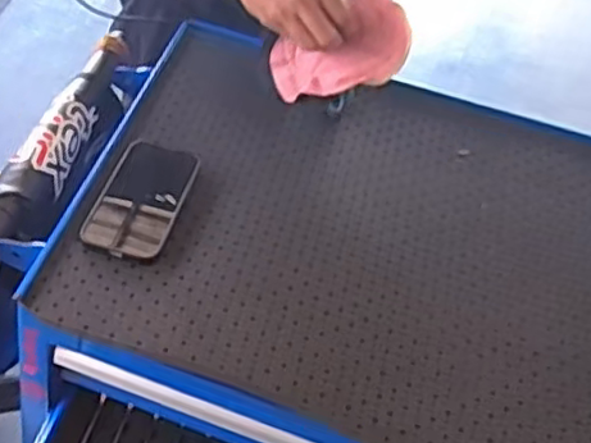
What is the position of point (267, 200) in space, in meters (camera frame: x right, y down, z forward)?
(-0.029, -0.021, 0.785)

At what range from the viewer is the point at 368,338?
2.289 ft

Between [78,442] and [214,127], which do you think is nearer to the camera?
[78,442]

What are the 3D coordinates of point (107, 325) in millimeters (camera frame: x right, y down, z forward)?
(-153, 86, 639)

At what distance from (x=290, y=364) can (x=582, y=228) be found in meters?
0.38

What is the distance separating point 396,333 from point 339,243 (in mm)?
102

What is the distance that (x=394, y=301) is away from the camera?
73.5 cm

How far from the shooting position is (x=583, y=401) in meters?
0.72

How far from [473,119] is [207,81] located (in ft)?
1.03

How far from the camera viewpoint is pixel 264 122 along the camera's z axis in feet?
2.85

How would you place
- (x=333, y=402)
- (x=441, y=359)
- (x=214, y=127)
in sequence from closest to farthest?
(x=333, y=402) → (x=441, y=359) → (x=214, y=127)

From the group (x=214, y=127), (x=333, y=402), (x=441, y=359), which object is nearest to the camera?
(x=333, y=402)

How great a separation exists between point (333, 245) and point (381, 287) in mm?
58

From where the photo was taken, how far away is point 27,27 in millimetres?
2447

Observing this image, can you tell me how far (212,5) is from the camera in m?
1.04

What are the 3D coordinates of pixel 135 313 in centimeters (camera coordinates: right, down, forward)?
(-13.3, 7.6, 65.4)

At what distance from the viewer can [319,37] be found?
854 millimetres

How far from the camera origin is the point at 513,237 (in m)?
0.84

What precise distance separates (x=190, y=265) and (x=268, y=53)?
331mm

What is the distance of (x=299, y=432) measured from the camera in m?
0.67

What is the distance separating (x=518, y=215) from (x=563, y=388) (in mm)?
202

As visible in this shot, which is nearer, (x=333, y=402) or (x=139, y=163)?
(x=333, y=402)
